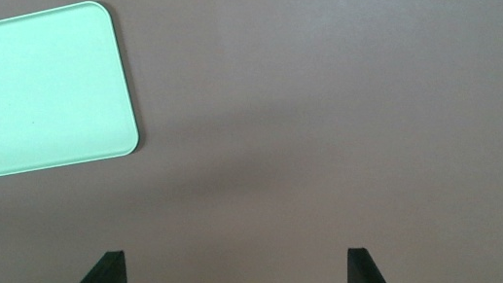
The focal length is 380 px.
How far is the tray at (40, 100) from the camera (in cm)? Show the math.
Real size ≈ 26.9 cm
Edge pixels: (20, 16), (45, 168)
Size in the image = sqrt((45 - 20)^2 + (168 - 16)^2) = 154 px
Depth = focal length * real size / size in the image = 380 * 26.9 / 154 = 66.4 cm
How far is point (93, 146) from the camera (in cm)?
66.5
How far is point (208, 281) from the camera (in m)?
0.696
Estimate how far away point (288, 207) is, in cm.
65.7
